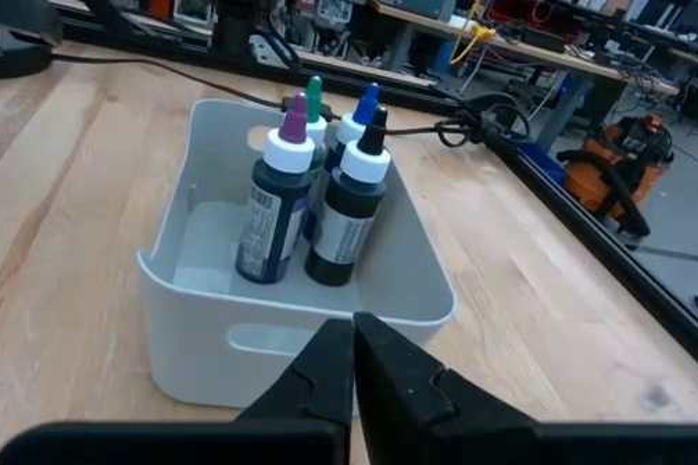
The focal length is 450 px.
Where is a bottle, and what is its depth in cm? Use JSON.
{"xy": [281, 174], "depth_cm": 25.0}
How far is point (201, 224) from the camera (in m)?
0.325
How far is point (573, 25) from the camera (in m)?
3.441
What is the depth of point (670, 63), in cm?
343.7
